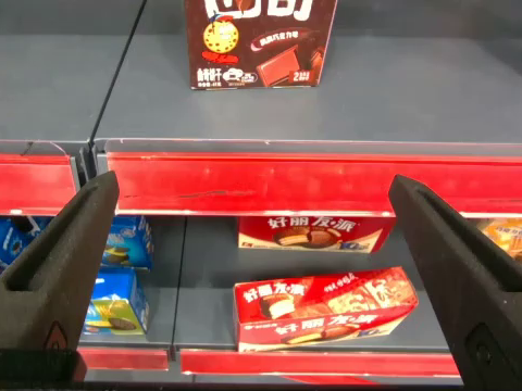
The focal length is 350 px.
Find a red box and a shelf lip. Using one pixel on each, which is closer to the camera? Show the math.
Red box: pixel (309, 310), depth ~ 43.6 cm
Shelf lip: pixel (202, 362), depth ~ 51.7 cm
Comparison: 43.6 < 51.7
Closer to the camera: red box
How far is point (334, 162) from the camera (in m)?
0.211
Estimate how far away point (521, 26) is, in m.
0.299
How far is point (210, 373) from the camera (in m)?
0.533
